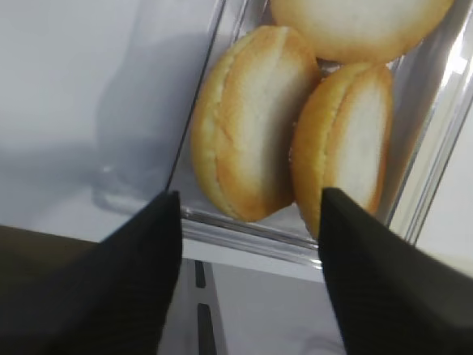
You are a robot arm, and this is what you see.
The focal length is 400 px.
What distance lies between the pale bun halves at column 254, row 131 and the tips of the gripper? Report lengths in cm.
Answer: 6.2 centimeters
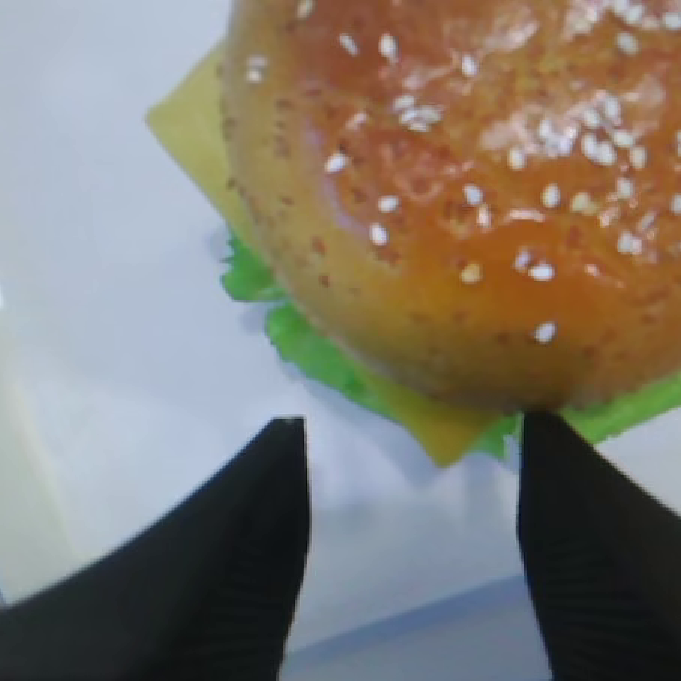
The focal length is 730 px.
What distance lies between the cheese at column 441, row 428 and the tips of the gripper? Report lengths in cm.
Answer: 2.7 centimeters
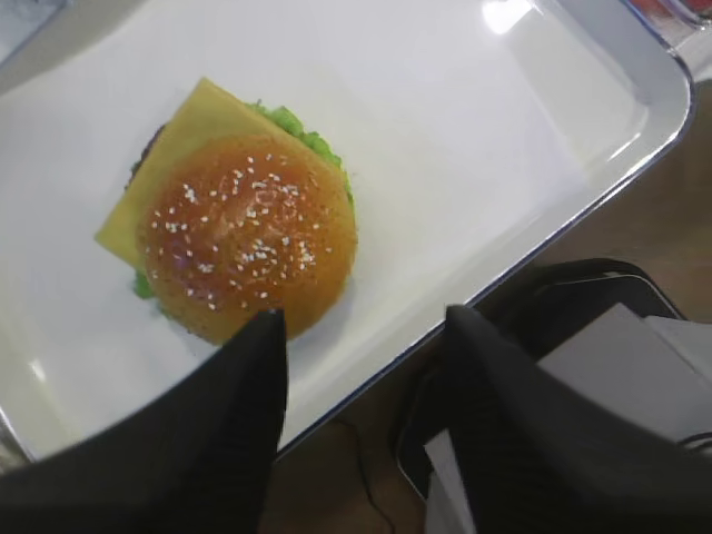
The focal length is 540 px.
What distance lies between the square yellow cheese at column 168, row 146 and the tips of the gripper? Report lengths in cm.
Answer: 16.8 centimeters
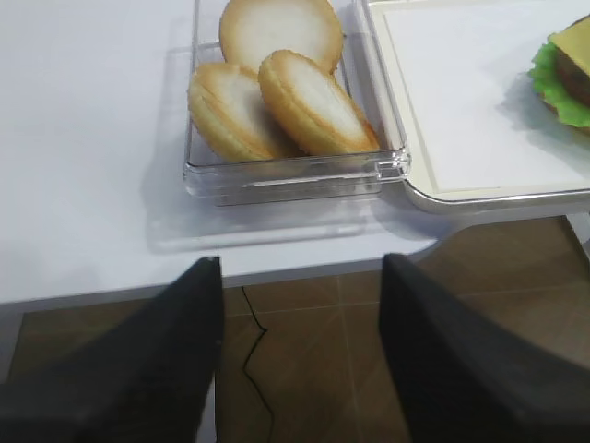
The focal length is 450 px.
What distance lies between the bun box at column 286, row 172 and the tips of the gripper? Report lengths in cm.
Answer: 14.8 centimeters
